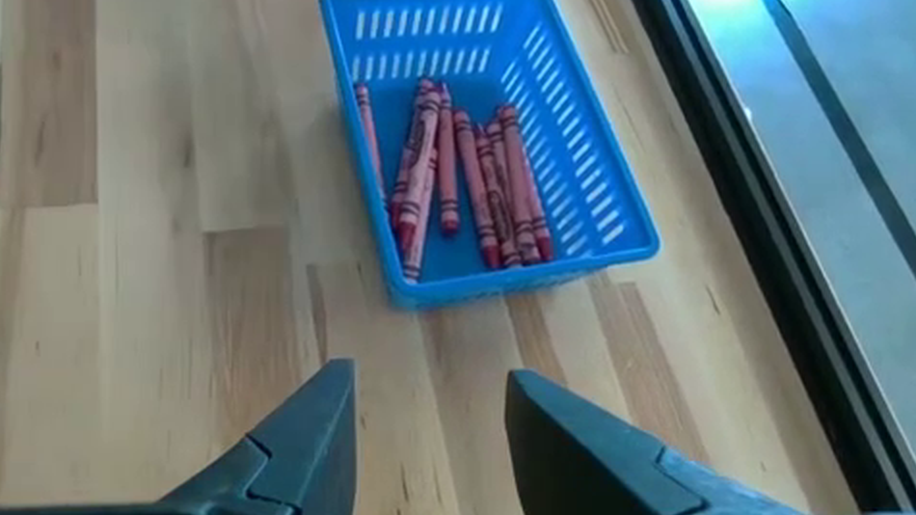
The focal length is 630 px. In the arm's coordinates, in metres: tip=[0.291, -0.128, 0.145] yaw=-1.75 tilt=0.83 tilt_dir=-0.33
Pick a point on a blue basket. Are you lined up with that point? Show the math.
Blue basket: pixel (552, 116)
Going straight down, the gripper lands at: (349, 504)
Offset right in the picture ≈ 0.088 m
Offset up in the picture ≈ 0.176 m
Picture right, in the arm's axes = (cos(yaw), sin(yaw)) = (cos(-1.75), sin(-1.75)) = (-0.178, -0.984)
Picture up, in the arm's axes = (-sin(yaw), cos(yaw)) = (0.984, -0.178)
Move = offset right * picture right + offset up * picture up = 0.088 * (-0.178, -0.984) + 0.176 * (0.984, -0.178) = (0.158, -0.118) m
Goal = tip + move = (0.291, -0.128) + (0.158, -0.118) = (0.449, -0.246) m
Length of the move = sqrt(0.158^2 + (-0.118)^2) = 0.197 m
Lined up (within 0.02 m)? 0.197 >= 0.02, so no
